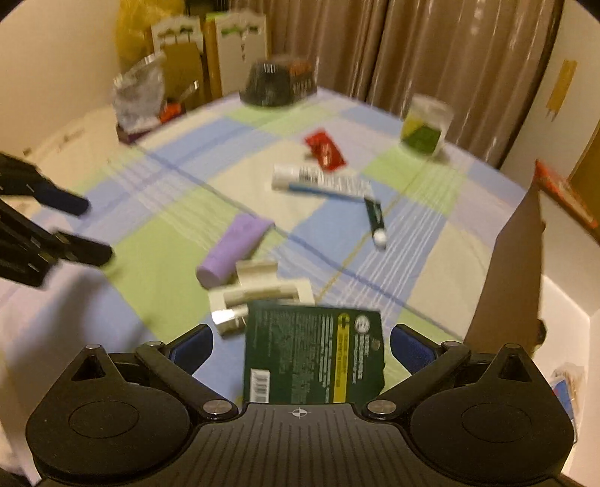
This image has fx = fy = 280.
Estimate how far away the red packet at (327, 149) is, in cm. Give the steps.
Actual size ≈ 3.4 cm
Opposite edges: (315, 157), (335, 145)
Size in pixels = √((335 − 315)² + (157 − 145)²) = 23 px
Distance = focal length × actual size / size in pixels = 280 × 3.4 / 23 = 41.4 cm
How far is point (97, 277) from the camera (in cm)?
23.6
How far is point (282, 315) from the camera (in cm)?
20.0
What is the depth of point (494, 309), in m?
0.21
